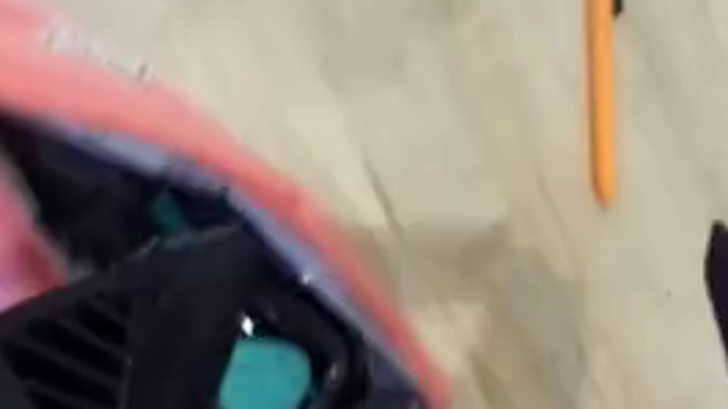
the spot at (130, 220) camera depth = 34.2 cm
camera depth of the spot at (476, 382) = 42.0 cm
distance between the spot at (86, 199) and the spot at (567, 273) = 20.4 cm
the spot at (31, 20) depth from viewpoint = 35.9 cm
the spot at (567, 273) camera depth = 42.7 cm
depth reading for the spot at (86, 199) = 32.5 cm
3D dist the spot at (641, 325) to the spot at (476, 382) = 7.9 cm
